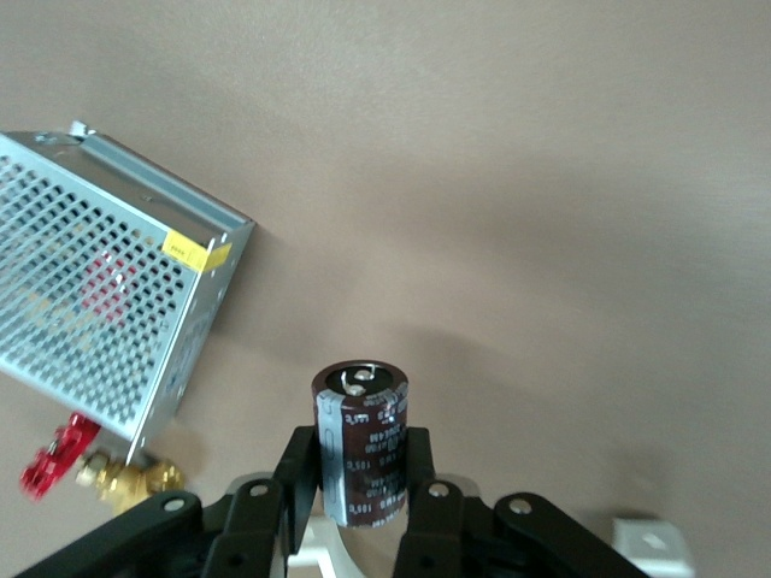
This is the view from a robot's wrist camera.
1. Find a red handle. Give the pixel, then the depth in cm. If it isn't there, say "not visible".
x=60, y=455, 23.8 centimeters
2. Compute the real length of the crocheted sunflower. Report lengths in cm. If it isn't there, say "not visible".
not visible
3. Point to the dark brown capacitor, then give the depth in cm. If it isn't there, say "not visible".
x=363, y=414, 13.6 centimeters
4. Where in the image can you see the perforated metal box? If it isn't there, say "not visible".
x=96, y=301
